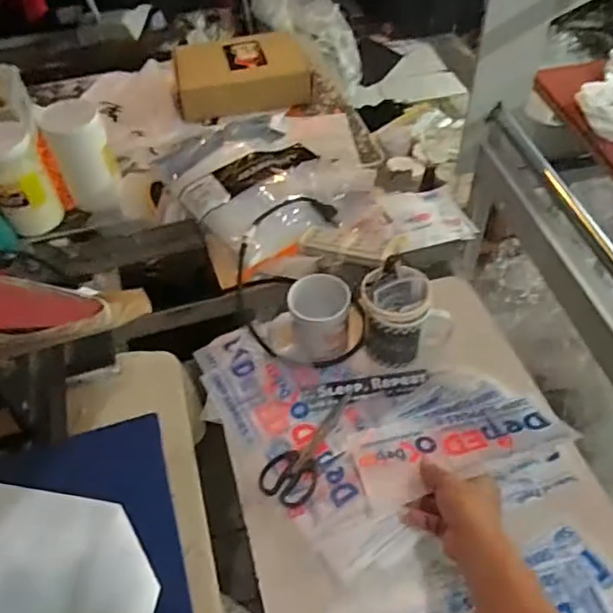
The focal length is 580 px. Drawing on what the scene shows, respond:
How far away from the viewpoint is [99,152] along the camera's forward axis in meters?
0.933

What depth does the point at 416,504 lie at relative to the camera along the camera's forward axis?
62.3cm

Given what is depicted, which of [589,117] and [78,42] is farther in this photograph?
[78,42]

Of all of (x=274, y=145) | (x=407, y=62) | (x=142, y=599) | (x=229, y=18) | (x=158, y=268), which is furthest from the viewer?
(x=407, y=62)

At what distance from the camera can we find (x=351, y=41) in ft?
7.127

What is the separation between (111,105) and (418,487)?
3.215ft

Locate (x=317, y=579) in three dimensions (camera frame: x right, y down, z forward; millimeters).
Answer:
(11, 286, 603)

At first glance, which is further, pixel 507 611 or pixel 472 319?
pixel 472 319

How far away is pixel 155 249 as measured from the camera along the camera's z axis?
955 millimetres

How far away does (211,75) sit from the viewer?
1.113 metres

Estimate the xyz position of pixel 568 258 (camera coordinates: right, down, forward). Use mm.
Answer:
(428, -79, 941)

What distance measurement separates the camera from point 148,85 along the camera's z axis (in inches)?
48.25

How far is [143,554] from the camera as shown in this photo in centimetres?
50.8

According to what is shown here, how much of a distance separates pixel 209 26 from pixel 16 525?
205.8 cm

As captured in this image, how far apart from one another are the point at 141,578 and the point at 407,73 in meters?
2.476

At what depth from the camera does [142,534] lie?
0.519m

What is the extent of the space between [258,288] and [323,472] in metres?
0.296

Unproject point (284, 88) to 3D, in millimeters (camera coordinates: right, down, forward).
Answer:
(-44, -425, 1126)

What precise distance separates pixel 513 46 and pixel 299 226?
20.24 inches

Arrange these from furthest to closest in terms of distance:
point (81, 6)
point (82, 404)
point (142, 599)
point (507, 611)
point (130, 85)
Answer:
point (81, 6), point (130, 85), point (82, 404), point (142, 599), point (507, 611)

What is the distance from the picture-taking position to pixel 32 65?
196.5 cm

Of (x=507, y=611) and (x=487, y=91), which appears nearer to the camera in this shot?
(x=507, y=611)

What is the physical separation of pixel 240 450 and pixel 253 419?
0.045 m
